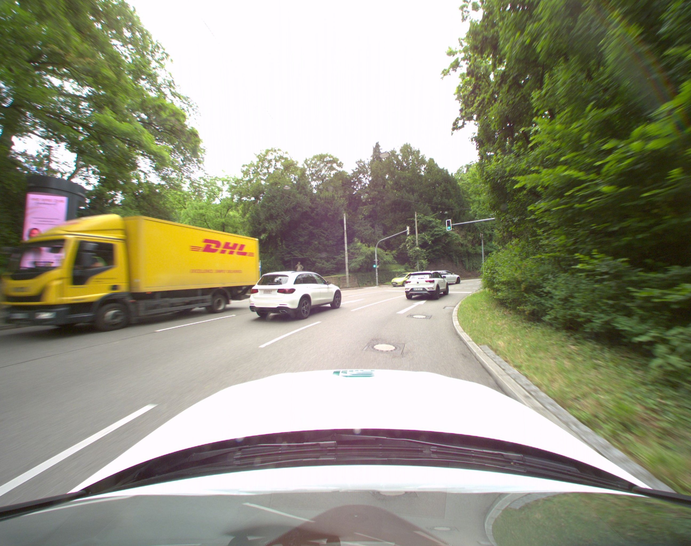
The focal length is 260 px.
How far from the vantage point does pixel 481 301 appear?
387 inches

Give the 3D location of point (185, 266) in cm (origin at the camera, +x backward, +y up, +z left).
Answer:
(-890, 16, 567)

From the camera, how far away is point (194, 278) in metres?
9.21

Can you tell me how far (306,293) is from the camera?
8986mm

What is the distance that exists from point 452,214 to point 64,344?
41026 mm

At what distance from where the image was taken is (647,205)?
339 cm

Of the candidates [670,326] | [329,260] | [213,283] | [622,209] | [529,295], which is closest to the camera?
[670,326]

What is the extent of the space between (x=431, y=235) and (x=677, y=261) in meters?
33.5

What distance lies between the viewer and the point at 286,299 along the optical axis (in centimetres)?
796

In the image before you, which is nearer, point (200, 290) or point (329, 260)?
point (200, 290)

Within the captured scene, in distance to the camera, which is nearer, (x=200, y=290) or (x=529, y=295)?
(x=529, y=295)

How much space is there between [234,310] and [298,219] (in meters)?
24.6

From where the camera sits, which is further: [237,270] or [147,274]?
[237,270]

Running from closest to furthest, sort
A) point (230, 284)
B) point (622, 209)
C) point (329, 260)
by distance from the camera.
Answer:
point (622, 209), point (230, 284), point (329, 260)

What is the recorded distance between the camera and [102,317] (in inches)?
271

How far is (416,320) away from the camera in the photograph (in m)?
8.30

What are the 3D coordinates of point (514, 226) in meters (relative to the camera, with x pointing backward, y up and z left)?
(-7.98, 1.37, -5.06)

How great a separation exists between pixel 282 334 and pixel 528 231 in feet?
24.5

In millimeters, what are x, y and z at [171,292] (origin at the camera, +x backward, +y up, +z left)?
(-8460, -672, 5841)

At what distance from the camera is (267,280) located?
810 cm

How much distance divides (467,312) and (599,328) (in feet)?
12.9

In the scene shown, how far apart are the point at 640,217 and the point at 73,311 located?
37.3ft

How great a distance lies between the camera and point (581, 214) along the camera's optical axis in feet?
13.4
